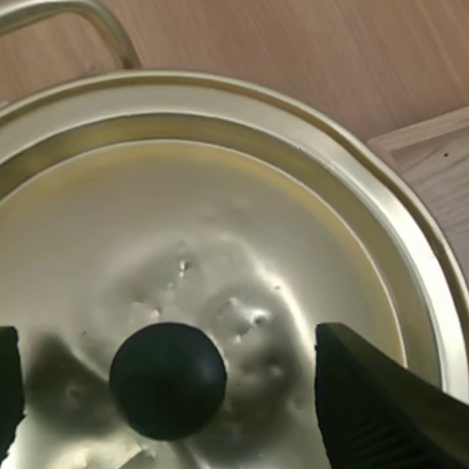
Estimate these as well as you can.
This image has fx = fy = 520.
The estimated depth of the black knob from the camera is 11 cm.
